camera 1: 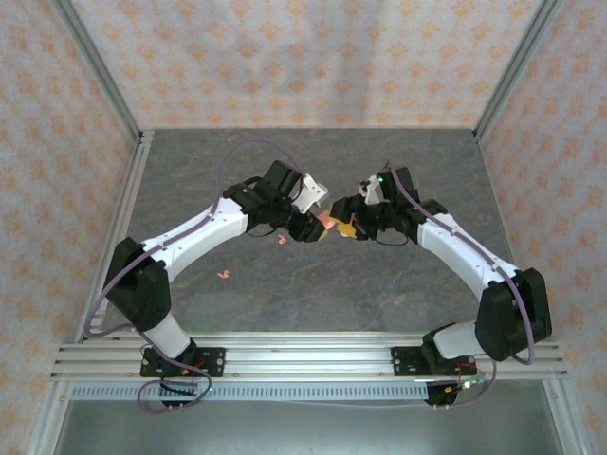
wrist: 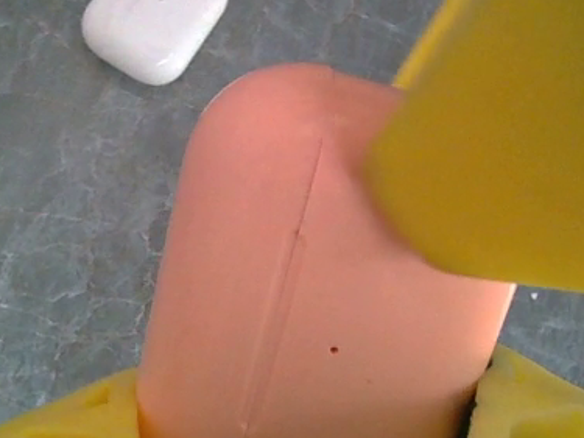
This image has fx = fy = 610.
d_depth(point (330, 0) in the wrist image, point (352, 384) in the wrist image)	206 mm
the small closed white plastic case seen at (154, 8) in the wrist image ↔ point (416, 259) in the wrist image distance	198 mm
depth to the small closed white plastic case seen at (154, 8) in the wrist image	235 mm
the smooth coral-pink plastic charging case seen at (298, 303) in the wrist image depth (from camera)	71 mm
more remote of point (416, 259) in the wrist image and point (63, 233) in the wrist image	point (63, 233) in the wrist image
